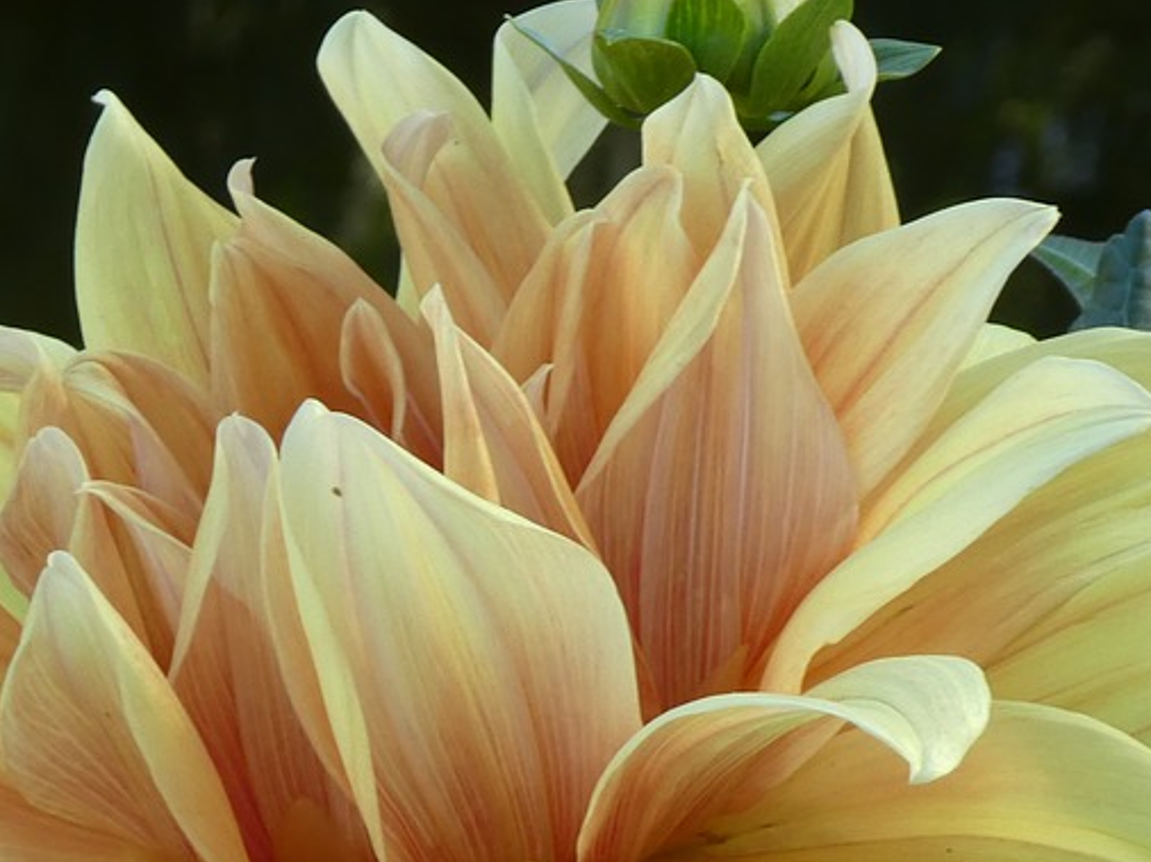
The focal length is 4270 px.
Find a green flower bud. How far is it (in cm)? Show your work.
Position in the image: (722, 35)
Opposite edges: (594, 35), (931, 53)
Size in pixels = sqrt((931 - 594)**2 + (53 - 35)**2) = 337 px
Physical size ~ 4.0 cm
Distance = focal length * physical size / size in pixels = 4270 * 4.0 / 337 = 50.7 cm
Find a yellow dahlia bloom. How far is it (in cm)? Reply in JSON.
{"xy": [492, 713], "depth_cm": 43.8}
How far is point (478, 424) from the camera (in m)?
0.45
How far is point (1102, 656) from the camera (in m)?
0.46
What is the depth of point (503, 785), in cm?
44.3
